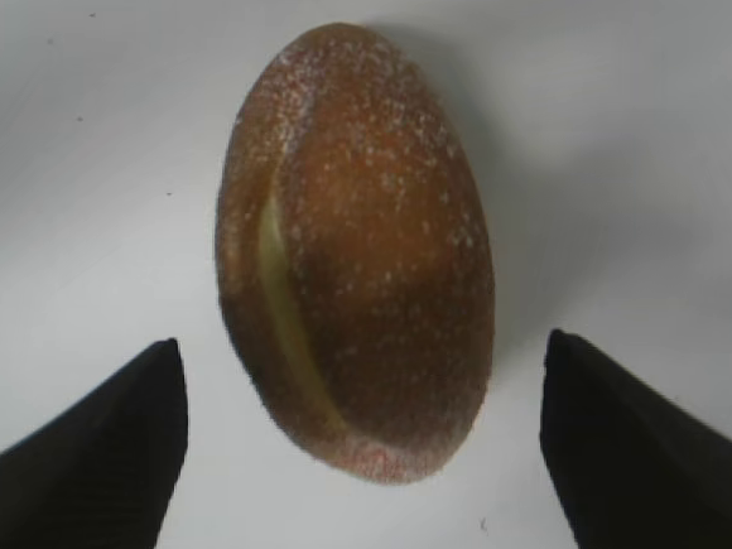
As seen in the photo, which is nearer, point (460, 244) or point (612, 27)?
point (460, 244)

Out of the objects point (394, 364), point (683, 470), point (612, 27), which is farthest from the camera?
point (612, 27)

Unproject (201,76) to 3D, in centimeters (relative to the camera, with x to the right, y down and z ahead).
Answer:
(-5.0, -6.1, 18.9)

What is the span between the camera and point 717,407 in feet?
0.650

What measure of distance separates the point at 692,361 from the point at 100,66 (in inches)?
8.07

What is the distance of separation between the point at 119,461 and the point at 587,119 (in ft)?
0.524

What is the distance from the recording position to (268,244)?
0.422ft

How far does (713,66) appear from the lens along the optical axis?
18.5 centimetres

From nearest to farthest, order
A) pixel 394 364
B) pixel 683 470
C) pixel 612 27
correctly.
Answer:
1. pixel 683 470
2. pixel 394 364
3. pixel 612 27

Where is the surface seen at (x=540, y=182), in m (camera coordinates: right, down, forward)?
(0.054, -0.029, 0.191)

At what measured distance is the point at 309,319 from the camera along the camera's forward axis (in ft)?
0.418

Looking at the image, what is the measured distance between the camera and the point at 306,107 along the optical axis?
130mm

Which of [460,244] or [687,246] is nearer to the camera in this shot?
[460,244]

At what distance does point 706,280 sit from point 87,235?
193 millimetres

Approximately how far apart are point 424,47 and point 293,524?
6.21 inches

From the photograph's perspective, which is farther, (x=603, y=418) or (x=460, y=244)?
(x=460, y=244)

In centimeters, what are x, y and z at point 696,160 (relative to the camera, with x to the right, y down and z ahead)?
(10.1, -3.5, 18.9)

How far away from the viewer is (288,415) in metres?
0.138

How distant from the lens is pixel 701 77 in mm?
186

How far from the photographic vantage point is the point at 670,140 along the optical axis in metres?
0.188

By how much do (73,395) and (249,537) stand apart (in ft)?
0.240

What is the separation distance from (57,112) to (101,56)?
2.2 cm

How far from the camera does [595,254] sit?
0.193 m
